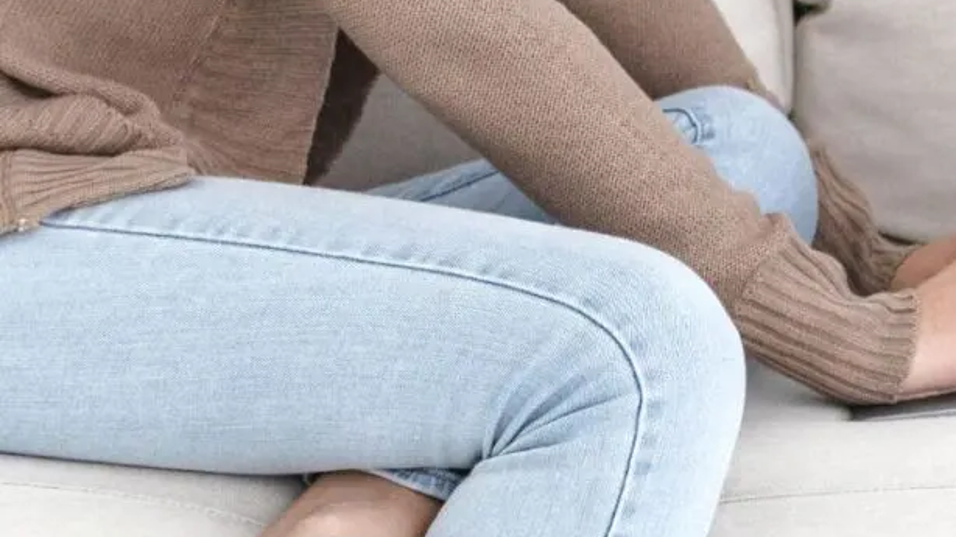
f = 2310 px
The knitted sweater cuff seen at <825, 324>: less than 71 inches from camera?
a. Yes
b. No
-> a
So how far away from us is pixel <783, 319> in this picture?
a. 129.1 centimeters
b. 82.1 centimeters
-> a
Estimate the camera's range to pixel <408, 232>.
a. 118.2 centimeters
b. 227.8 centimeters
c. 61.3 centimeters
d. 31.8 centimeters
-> a
